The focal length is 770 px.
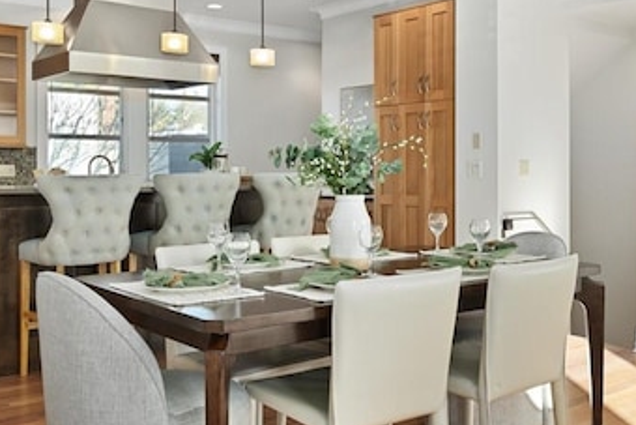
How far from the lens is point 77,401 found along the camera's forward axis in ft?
6.54

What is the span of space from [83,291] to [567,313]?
5.09 feet

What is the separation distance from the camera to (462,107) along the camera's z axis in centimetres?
557

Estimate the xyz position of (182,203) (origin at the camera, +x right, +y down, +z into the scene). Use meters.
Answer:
(-0.77, -0.05, 4.40)

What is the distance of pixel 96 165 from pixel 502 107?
4246 millimetres

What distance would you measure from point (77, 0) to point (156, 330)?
3782mm

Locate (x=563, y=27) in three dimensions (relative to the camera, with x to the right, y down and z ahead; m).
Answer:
(1.88, -1.41, 5.84)

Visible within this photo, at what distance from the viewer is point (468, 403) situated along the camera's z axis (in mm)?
2997

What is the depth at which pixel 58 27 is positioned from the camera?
15.5 feet

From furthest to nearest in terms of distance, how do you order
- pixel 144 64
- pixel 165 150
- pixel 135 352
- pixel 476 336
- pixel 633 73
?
pixel 165 150, pixel 633 73, pixel 144 64, pixel 476 336, pixel 135 352

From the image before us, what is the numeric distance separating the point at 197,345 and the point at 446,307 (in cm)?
72

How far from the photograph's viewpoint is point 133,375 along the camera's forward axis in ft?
6.34

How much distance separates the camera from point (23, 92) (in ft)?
22.8

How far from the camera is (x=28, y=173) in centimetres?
718

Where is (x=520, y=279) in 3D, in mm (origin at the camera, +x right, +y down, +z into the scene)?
(626, 208, 2367)

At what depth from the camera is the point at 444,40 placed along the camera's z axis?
575cm

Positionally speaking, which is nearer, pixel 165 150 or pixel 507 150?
pixel 507 150

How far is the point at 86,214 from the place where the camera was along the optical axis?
13.4 feet

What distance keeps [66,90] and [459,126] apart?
3.89 meters

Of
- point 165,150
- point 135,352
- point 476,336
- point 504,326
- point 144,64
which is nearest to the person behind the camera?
point 135,352

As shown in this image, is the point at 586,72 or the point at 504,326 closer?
the point at 504,326

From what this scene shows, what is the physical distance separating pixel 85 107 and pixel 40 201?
3.28 metres

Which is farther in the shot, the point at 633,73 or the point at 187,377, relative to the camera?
the point at 633,73
